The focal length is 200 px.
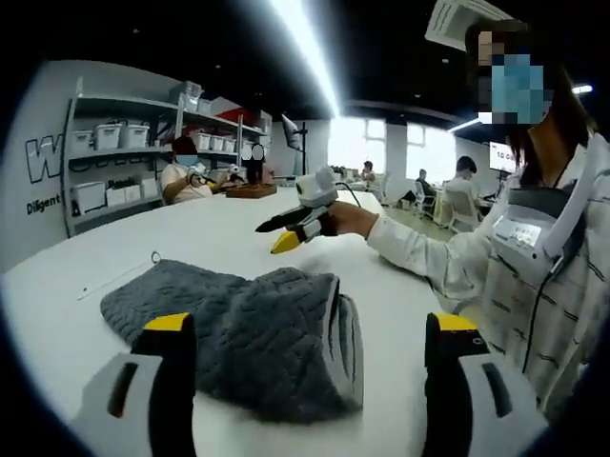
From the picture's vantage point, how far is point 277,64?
269.2 cm

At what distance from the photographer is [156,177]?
2192mm

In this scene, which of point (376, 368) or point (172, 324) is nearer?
point (172, 324)

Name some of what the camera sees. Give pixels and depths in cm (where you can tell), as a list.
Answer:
- shelf (124, 176)
- white table (210, 233): 53.8 cm
- towel (243, 338): 15.7 cm

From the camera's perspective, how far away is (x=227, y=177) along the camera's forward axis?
1.584 meters

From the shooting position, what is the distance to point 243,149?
144.13 inches

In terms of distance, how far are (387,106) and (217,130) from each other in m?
4.232

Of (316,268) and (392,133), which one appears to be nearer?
(316,268)

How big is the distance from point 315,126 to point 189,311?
20.531 ft

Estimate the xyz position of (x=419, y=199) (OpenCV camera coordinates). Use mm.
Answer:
(2768, -724, 4443)

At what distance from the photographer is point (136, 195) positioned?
170.0cm

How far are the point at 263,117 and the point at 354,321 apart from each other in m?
5.538

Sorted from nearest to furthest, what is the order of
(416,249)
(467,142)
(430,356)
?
(430,356) → (416,249) → (467,142)

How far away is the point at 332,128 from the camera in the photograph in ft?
17.969

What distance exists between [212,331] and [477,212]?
211.3 centimetres

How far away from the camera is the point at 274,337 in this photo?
15.8 centimetres

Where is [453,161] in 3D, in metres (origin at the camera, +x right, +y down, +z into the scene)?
(4.496, -2.091, 4.825)

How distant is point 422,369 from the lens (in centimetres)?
14.4
